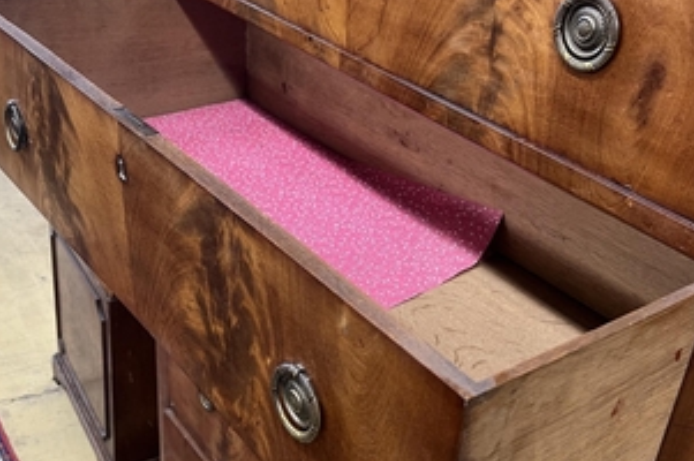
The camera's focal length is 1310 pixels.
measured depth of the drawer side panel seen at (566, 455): 1.2 metres
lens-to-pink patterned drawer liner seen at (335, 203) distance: 1.8 metres
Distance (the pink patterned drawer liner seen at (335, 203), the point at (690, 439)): 0.6 metres
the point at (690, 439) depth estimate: 1.3 metres
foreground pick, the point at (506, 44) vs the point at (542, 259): the point at (506, 44)
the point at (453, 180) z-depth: 1.8 metres
